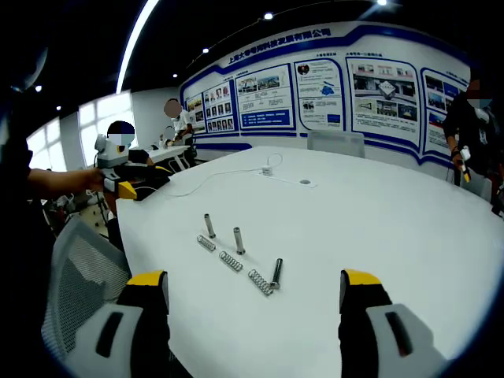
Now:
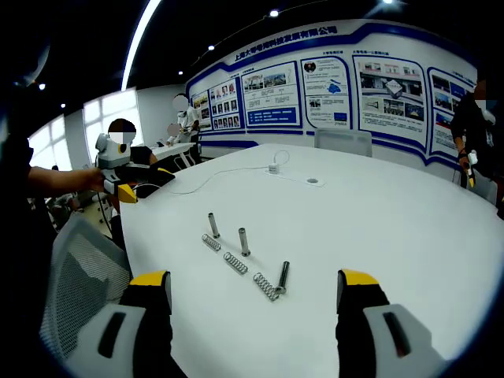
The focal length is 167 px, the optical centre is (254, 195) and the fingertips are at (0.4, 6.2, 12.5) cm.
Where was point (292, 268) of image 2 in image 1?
[285, 264]
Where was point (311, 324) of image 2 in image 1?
[306, 318]
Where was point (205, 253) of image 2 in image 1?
[201, 253]
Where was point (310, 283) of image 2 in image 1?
[304, 279]
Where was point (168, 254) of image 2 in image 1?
[165, 255]
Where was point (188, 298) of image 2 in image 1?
[185, 298]
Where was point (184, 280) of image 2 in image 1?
[181, 280]
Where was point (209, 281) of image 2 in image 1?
[205, 279]
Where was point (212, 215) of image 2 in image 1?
[208, 216]
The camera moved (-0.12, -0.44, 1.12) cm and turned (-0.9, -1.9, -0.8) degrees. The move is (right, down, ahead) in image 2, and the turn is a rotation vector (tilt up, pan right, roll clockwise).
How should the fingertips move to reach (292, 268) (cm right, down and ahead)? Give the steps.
Same point in image 1: (285, 264)
Lens distortion: small
Without the rotation = (285, 264) rotated by (0.9, 1.9, 0.8) degrees = (290, 262)
Parallax in y = 262 - 268 = -6 px, too small to triangulate
Estimated depth: about 25.6 cm
Right of the camera: about 6.2 cm
Down from the camera: about 12.2 cm
Offset = (right, down, depth) - fingertips = (6.2, 12.2, 25.6) - (0.4, 6.2, 12.5) = (5.8, 6.0, 13.1) cm
Between the fingers? no
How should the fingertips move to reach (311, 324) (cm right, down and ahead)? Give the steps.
Same point in image 1: (306, 318)
Lens distortion: too large to triangulate
Estimated depth: about 16.1 cm
Right of the camera: about 7.4 cm
Down from the camera: about 16.8 cm
Offset = (right, down, depth) - fingertips = (7.4, 16.8, 16.1) - (0.4, 6.2, 12.5) = (7.0, 10.6, 3.6) cm
Between the fingers? no
